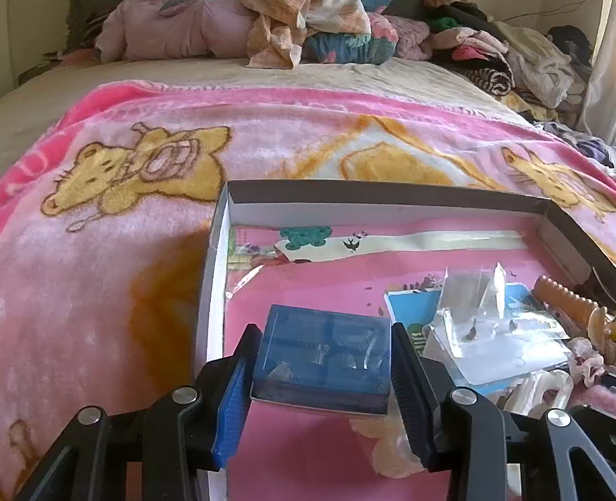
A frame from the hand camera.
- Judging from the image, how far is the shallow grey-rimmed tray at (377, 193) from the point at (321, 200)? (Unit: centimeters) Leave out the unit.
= 4.3
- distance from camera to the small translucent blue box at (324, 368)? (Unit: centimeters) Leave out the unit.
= 9.4
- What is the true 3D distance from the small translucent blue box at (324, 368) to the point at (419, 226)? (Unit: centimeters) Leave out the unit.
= 18.5
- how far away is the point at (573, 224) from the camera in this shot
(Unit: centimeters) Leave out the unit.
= 23.5
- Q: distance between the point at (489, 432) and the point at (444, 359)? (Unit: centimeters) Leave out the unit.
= 6.7
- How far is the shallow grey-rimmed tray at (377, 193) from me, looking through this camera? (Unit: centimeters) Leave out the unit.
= 24.0
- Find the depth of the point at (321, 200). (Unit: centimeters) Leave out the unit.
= 23.5
